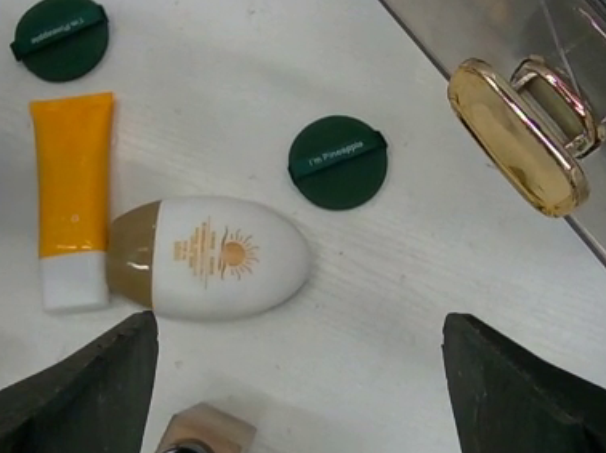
**Question:** Moving the center of a region of interest from the gold handle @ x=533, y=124 over to the green disc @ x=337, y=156, is the horizontal move to the left or right?
**Answer:** left

**Question:** Which way do you tap the green disc, right or left in this view, to open the gap between it and the gold handle?
**Answer:** left

**Question:** If a flash went off at the camera, which object would its light reach first, the green disc or the gold handle?
**Answer:** the gold handle

